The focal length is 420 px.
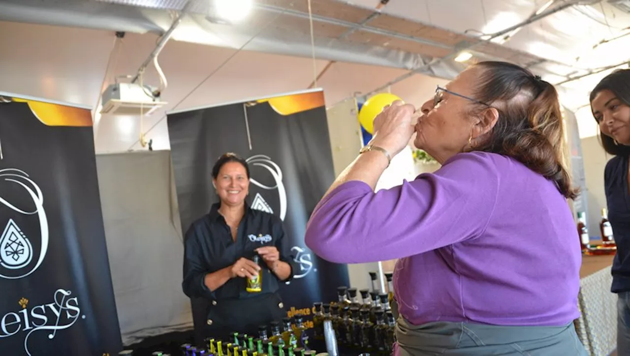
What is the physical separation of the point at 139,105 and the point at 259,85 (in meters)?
2.15

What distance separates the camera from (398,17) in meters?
4.16

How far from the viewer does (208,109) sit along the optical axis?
3166mm

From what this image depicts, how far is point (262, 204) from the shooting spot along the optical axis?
10.2 feet

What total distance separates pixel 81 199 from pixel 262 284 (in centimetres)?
127

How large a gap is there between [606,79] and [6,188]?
299 cm

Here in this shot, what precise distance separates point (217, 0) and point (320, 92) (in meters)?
1.11

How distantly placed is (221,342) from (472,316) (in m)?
1.04

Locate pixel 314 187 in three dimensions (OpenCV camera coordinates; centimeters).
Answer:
(-1, 8, 327)

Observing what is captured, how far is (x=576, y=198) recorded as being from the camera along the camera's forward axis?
3.34ft

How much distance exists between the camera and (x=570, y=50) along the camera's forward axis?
20.6 feet

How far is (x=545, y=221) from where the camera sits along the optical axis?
2.60 ft

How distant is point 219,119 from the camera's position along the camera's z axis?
3.18m

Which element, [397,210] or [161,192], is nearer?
[397,210]

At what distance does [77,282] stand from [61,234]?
0.30m

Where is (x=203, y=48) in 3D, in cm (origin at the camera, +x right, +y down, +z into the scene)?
(-138, -159, 512)

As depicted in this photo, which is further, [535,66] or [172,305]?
[535,66]

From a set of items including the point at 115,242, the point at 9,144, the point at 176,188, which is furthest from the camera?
the point at 115,242

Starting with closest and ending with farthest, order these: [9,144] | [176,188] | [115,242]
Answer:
[9,144]
[176,188]
[115,242]

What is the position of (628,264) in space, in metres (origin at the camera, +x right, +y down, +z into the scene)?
(1.18, 0.33, 1.57)

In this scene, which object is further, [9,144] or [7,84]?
[7,84]

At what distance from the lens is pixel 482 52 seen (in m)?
5.54

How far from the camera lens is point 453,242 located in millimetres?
755
